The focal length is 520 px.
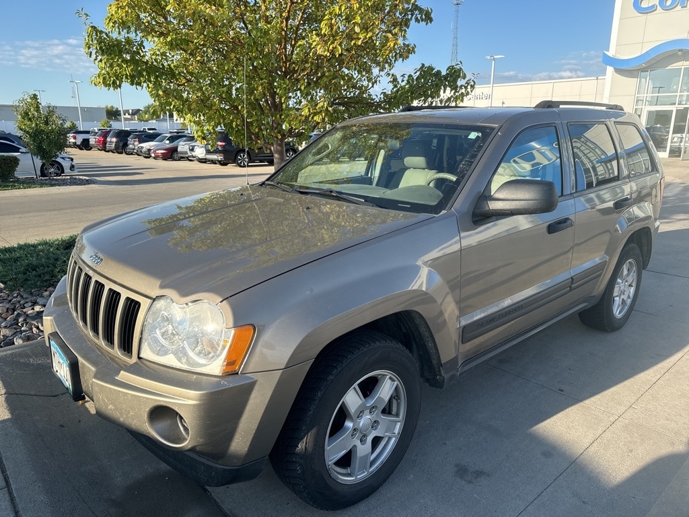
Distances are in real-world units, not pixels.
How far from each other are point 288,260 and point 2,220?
32.0 ft

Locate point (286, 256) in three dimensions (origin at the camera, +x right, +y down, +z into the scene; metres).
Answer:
(-0.25, -0.01, 2.21)

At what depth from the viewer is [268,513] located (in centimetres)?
242

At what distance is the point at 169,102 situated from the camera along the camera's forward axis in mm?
5758

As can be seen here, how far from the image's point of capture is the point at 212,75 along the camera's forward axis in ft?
18.6

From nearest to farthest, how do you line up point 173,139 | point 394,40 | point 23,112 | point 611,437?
point 611,437 < point 394,40 < point 23,112 < point 173,139

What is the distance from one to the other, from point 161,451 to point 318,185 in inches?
75.6

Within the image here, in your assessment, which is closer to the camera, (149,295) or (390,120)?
(149,295)

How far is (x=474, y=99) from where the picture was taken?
127 ft

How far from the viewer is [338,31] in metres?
5.57

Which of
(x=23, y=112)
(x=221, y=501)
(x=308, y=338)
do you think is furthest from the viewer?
(x=23, y=112)

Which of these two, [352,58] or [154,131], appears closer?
[352,58]

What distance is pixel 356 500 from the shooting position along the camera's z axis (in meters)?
2.43

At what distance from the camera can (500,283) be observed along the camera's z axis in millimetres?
2922

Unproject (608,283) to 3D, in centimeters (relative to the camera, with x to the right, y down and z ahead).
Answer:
(210, 20, 411)

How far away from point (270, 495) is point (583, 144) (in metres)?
3.10

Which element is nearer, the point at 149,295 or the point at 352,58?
the point at 149,295

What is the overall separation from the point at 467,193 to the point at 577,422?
5.19 ft

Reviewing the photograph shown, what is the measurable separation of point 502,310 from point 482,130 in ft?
3.53

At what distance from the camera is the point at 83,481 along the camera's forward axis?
259 cm

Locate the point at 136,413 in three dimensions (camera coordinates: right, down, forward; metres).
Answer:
(-0.80, 0.60, 1.99)

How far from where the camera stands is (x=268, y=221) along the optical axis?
2762mm

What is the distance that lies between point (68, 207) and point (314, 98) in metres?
7.99
